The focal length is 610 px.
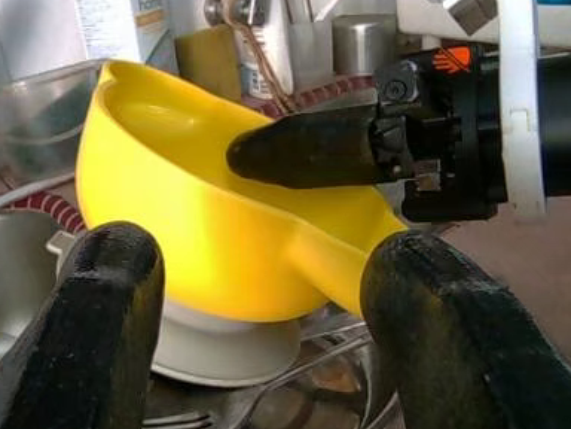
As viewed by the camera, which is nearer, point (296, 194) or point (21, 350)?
point (21, 350)

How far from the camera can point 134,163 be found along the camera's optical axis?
20.0cm

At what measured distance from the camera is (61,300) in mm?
69

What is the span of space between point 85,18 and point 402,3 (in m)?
0.405

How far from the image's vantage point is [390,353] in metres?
0.097

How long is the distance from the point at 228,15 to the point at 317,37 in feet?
0.405

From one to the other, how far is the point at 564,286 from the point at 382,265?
262 mm

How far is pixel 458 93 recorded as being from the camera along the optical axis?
0.669ft

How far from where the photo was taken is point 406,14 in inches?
30.27

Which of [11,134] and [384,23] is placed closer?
[11,134]

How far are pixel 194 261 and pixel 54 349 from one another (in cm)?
13.5

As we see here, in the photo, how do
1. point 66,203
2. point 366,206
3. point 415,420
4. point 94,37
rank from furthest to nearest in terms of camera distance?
point 94,37 > point 66,203 > point 366,206 > point 415,420

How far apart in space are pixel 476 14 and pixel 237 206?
10.7cm

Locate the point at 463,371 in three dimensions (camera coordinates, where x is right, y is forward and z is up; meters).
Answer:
(0.020, 0.071, -0.018)

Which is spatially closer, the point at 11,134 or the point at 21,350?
the point at 21,350

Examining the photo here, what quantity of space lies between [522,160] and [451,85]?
0.034 m

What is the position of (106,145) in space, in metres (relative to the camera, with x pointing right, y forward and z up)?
(-0.064, 0.209, 0.025)

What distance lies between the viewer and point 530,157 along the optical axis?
7.58 inches

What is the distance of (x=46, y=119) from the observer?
0.513 m

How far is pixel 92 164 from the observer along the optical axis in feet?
0.713

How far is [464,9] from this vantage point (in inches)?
8.43

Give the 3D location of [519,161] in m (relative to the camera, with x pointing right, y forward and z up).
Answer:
(0.072, 0.194, 0.016)

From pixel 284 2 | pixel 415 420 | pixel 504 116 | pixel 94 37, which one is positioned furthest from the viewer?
pixel 284 2
